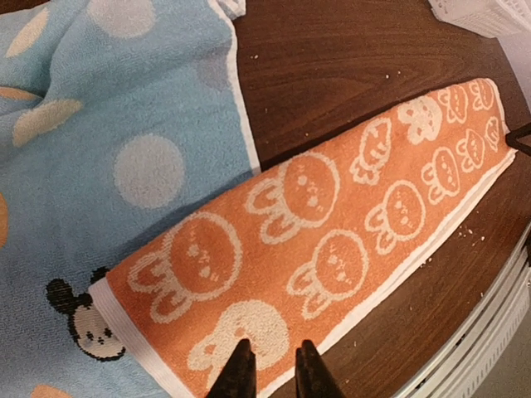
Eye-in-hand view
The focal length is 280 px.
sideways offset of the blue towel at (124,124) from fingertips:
9.3 cm to the left
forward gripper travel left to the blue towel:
9.4 cm
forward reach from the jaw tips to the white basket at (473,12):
26.1 cm
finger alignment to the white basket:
25.9 cm to the right, then 22.1 cm up
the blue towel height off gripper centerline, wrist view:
7.1 cm up
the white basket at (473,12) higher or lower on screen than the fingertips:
higher
